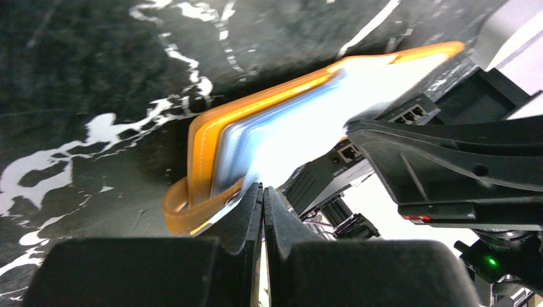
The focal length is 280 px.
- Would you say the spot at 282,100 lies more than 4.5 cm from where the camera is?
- Yes.
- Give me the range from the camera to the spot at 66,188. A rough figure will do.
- 8 cm.
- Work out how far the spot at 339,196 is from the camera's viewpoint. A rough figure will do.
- 68 cm.
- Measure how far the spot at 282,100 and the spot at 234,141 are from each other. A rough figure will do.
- 2 cm.
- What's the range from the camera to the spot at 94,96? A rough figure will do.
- 6 cm.
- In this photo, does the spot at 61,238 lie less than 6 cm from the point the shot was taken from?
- No.
